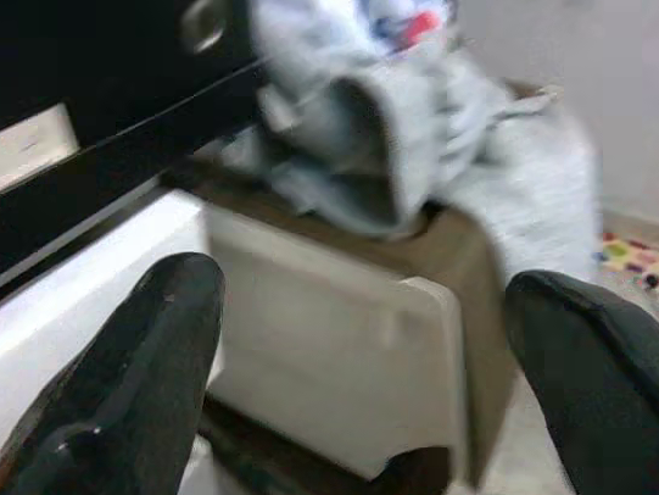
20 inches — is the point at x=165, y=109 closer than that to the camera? Yes.
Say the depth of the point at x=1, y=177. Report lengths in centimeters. 18.5 centimeters.
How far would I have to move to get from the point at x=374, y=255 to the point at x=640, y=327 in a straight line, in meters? 0.198 meters.
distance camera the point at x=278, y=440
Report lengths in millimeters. 500 millimeters.
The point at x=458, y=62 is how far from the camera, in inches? 11.2 inches.
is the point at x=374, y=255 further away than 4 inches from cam Yes.
